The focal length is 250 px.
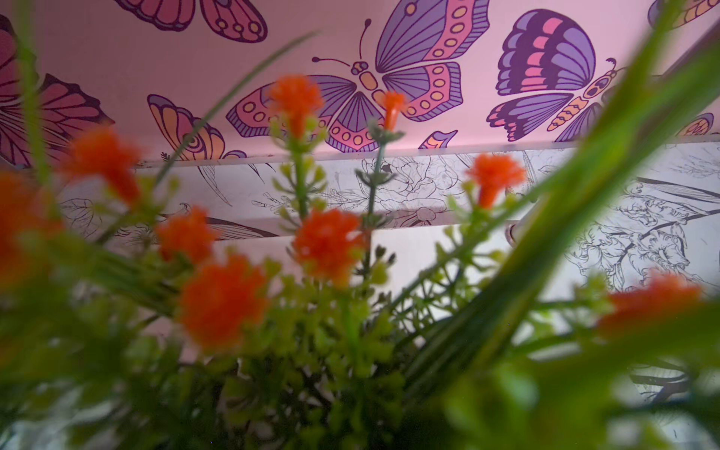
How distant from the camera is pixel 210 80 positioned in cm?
27.9

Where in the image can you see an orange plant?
(323,240)

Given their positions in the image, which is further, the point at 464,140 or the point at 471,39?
the point at 464,140

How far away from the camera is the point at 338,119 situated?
1.104 ft

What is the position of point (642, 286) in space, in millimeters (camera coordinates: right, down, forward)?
(319, 68, 273)

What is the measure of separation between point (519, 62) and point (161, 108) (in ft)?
1.428

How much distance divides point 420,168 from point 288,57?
0.674 feet

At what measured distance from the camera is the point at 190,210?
28.5 cm

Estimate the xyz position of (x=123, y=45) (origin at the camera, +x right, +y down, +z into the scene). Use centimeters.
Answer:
(-21.8, -15.9, 24.4)

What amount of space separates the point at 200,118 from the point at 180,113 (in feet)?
0.069

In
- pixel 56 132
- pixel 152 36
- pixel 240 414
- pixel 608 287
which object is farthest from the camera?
pixel 56 132

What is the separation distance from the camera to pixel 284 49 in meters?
0.261

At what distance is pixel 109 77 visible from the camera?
0.263m

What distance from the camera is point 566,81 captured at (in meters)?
0.343

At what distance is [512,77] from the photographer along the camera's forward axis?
0.324 metres

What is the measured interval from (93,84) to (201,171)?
12.5cm

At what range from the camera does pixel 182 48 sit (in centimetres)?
25.3

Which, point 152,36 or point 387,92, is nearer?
point 152,36
